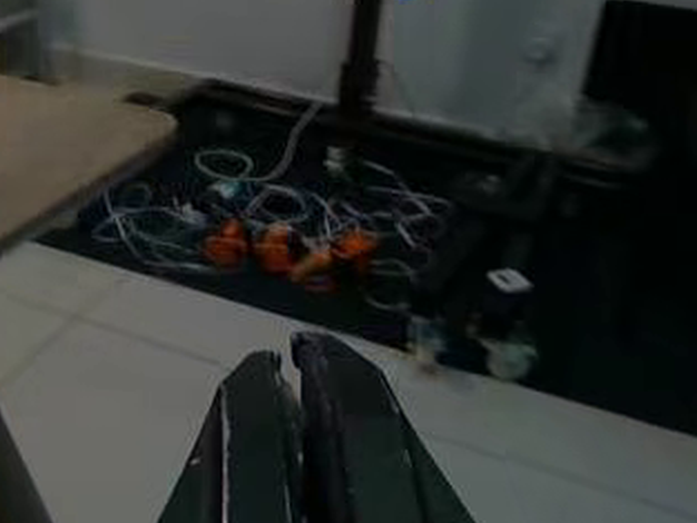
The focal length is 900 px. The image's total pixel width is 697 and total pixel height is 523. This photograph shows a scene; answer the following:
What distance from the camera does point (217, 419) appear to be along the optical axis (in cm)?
8.6

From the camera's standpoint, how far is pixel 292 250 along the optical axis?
5.850ft

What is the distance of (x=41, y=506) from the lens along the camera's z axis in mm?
637

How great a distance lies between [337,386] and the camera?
9.0 centimetres

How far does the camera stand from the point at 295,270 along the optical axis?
175.3 centimetres

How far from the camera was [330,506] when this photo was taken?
3.08 inches

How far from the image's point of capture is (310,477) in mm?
83

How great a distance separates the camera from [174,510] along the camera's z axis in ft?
0.258

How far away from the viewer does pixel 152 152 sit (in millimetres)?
529
